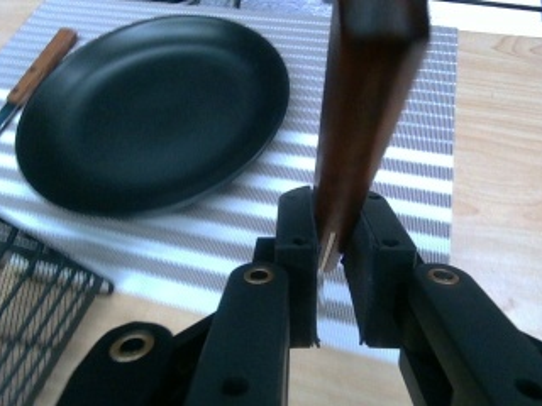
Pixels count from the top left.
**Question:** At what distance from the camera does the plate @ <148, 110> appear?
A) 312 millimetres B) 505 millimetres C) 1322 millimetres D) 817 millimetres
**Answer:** A) 312 millimetres

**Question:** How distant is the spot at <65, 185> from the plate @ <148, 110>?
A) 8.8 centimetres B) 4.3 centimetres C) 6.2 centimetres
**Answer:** A) 8.8 centimetres

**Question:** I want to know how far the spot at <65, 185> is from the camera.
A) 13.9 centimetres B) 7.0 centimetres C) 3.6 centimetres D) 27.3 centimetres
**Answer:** D) 27.3 centimetres

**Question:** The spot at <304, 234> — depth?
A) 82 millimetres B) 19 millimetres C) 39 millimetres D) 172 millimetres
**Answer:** A) 82 millimetres

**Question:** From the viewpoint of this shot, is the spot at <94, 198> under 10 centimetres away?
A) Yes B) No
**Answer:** B) No

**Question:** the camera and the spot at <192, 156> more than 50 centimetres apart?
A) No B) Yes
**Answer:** A) No

